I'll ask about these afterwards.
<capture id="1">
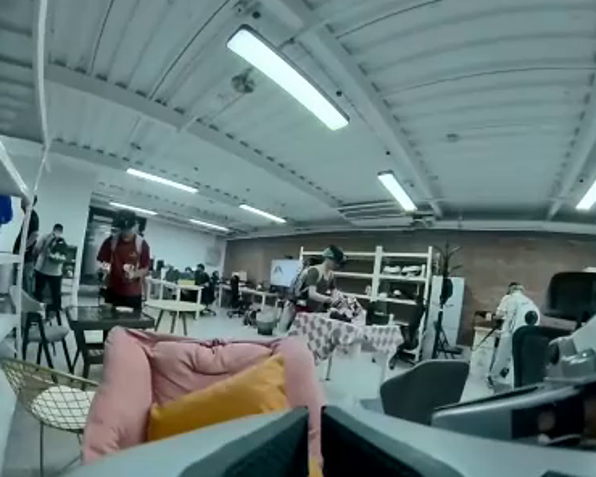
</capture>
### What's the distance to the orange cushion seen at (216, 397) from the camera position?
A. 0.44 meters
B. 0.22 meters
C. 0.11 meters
A. 0.44 meters

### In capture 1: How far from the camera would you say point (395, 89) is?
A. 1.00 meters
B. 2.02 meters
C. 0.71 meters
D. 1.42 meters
B. 2.02 meters

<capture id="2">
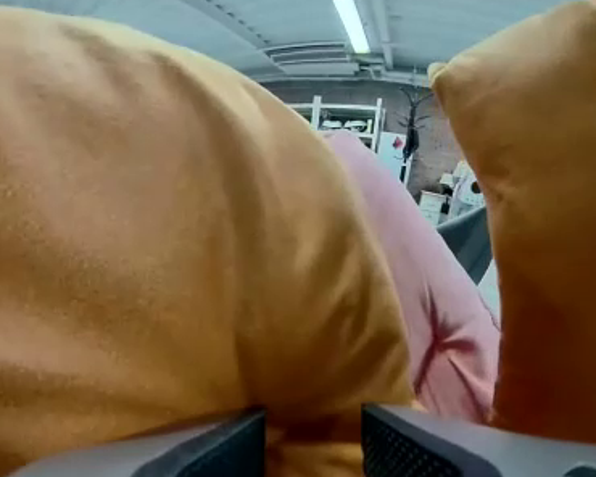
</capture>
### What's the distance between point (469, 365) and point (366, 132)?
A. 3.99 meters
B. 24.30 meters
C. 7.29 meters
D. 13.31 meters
A. 3.99 meters

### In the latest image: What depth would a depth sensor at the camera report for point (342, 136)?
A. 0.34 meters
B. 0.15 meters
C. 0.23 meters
A. 0.34 meters

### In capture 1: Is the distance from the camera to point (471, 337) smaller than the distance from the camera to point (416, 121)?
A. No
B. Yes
A. No

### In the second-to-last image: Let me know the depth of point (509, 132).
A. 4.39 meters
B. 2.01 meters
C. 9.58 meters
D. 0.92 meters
B. 2.01 meters

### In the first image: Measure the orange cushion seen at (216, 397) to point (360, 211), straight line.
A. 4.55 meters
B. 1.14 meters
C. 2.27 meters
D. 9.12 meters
A. 4.55 meters

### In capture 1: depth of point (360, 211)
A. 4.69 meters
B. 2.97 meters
A. 4.69 meters

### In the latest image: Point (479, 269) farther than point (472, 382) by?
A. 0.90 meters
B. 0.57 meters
B. 0.57 meters

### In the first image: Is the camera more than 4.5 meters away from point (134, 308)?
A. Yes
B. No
B. No

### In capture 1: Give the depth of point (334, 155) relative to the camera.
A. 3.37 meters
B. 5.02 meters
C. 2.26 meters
A. 3.37 meters

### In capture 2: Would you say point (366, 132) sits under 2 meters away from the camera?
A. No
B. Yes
A. No

